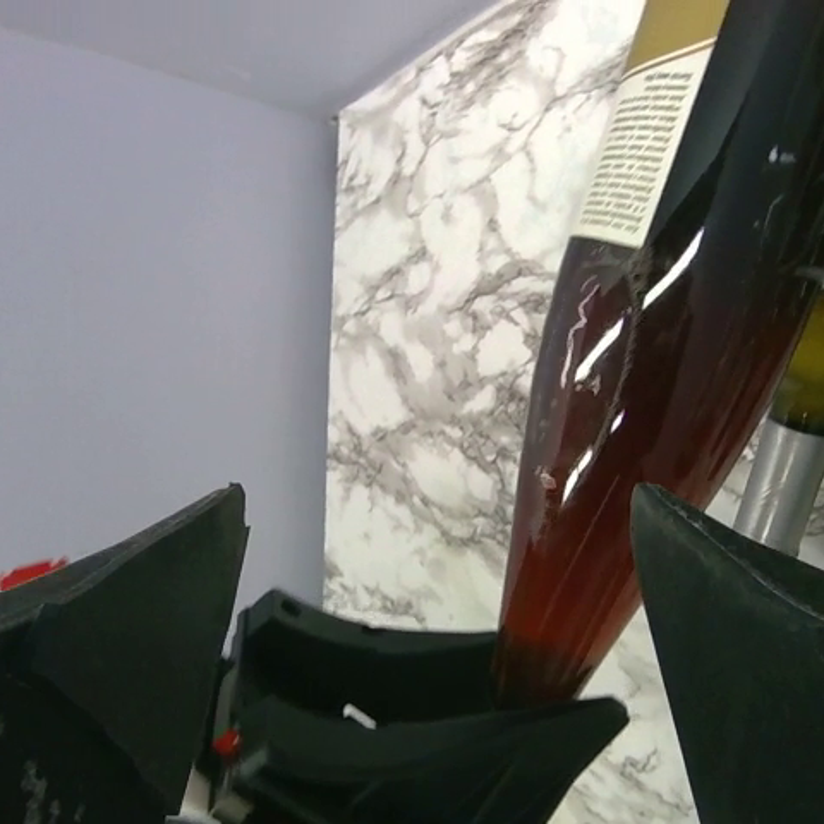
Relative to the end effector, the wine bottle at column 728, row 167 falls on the right.
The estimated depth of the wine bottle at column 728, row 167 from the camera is 6.6 inches.
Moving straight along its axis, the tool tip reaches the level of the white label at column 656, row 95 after 3.9 inches.
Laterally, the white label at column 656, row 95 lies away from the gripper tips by 2.3 inches right.
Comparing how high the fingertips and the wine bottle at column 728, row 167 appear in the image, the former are lower.
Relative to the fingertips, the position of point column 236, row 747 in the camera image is lower.
